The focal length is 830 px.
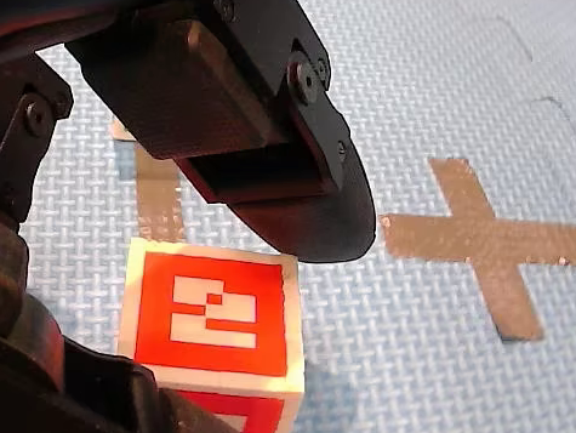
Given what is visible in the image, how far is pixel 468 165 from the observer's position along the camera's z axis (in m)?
0.249

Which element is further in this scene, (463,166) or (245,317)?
(463,166)

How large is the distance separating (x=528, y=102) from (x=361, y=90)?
6.6 centimetres

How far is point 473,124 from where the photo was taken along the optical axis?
10.47 inches

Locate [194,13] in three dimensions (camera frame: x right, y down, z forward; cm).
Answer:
(-1.2, -2.7, 10.6)

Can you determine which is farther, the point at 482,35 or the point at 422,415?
the point at 482,35

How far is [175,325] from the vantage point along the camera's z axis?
134 mm

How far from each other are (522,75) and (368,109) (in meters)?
0.077

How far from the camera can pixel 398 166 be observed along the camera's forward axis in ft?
0.794

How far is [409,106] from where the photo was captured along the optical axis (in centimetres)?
26.6

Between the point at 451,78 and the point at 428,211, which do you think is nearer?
the point at 428,211

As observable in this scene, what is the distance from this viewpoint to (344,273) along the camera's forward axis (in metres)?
0.208

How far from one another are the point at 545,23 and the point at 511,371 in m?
0.193

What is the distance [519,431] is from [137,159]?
126 millimetres

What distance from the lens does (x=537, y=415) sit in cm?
18.8

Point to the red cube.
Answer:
(215, 314)

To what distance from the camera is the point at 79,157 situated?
220mm

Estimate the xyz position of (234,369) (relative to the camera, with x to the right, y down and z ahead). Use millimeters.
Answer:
(-8, 24, 130)
